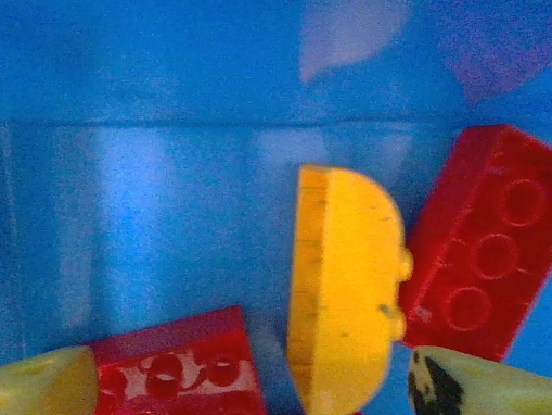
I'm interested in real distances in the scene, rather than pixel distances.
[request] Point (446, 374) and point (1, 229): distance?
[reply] approx. 12.2 centimetres
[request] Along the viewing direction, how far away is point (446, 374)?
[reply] approx. 7.9 centimetres
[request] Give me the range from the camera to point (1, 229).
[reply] approx. 12.0 centimetres
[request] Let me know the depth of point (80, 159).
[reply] approx. 12.2 centimetres
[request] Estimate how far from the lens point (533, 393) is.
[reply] approx. 7.2 centimetres
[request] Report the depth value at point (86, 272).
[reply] approx. 12.6 centimetres
